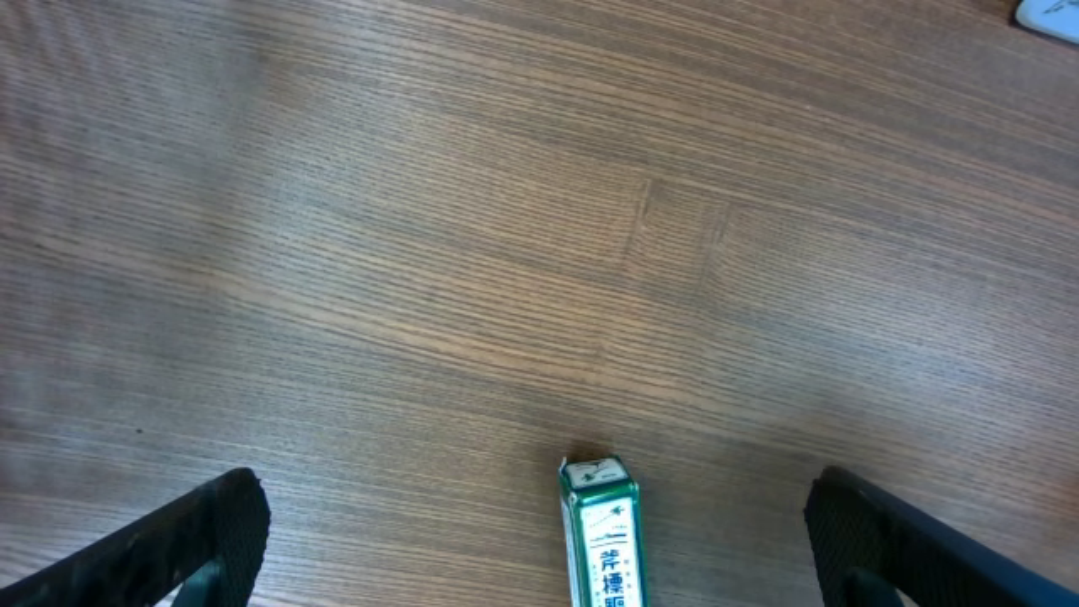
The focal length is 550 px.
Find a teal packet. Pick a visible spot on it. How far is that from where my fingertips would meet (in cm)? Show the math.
Where the fingertips would meet: at (535, 498), depth ≈ 9.5 cm
Teal packet: at (601, 491), depth ≈ 22.2 cm
Ahead = object depth − fingertip depth = 22.2 − 9.5 = 12.7 cm
Right of the fingertips ≈ 2.5 cm
Down from the fingertips ≈ 4.2 cm
Straight-line distance = √(ahead² + right² + down²) = √(12.7² + 2.5² + 4.2²) = 13.6 cm
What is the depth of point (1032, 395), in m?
0.267
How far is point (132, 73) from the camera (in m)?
0.211
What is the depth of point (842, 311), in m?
0.252
